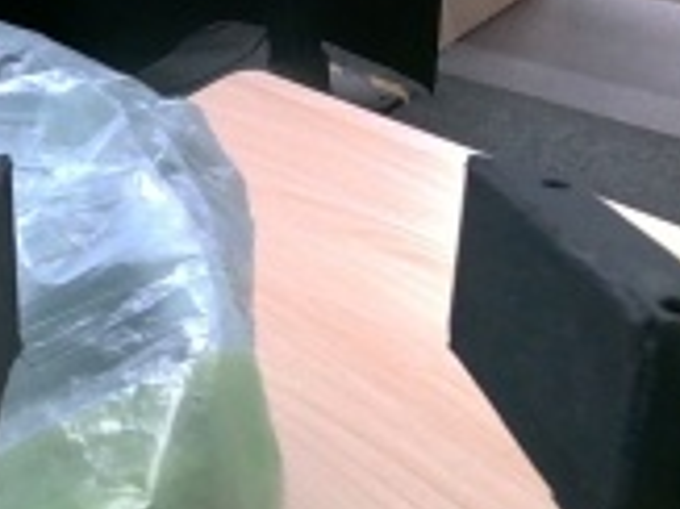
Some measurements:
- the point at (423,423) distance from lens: 45.8 cm
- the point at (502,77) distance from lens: 201.8 cm
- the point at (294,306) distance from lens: 52.7 cm
